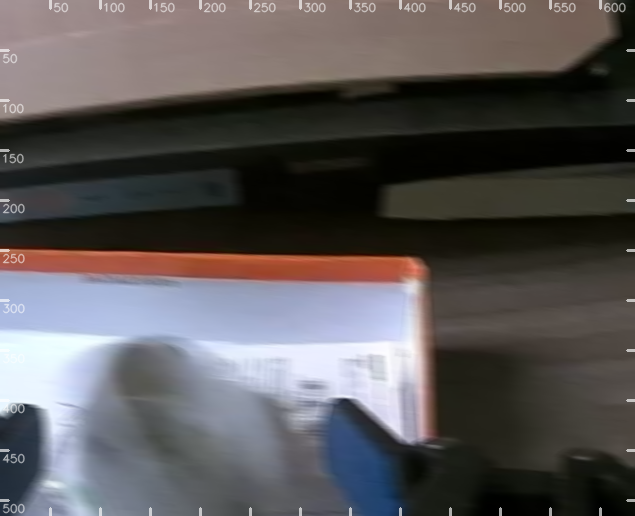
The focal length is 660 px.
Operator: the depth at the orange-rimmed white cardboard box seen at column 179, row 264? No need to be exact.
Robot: The image puts the orange-rimmed white cardboard box seen at column 179, row 264 at a depth of 264 mm.
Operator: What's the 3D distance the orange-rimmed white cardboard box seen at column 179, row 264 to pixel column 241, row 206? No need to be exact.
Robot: The straight-line distance between the orange-rimmed white cardboard box seen at column 179, row 264 and pixel column 241, row 206 is 105 mm.
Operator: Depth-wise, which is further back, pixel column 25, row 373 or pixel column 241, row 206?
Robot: From the camera's viewpoint, the farther of pixel column 25, row 373 and pixel column 241, row 206 is pixel column 241, row 206.
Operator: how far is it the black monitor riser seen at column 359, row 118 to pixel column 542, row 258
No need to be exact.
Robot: The 3D distance between the black monitor riser seen at column 359, row 118 and pixel column 542, row 258 comes to 122 mm.
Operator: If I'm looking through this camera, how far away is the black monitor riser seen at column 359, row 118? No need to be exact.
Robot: Seen from the camera, the black monitor riser seen at column 359, row 118 lies at a depth of 280 mm.
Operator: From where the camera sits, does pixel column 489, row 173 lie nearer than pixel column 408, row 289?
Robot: No.
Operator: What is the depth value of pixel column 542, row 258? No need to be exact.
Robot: Measured from the camera, pixel column 542, row 258 is 328 mm away.
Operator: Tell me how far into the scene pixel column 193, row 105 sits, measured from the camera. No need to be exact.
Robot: The estimated depth of pixel column 193, row 105 from the camera is 292 mm.
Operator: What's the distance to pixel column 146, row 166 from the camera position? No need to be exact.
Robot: The image puts pixel column 146, row 166 at a depth of 274 mm.
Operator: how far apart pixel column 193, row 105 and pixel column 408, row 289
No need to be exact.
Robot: The actual distance between pixel column 193, row 105 and pixel column 408, row 289 is close to 125 mm.
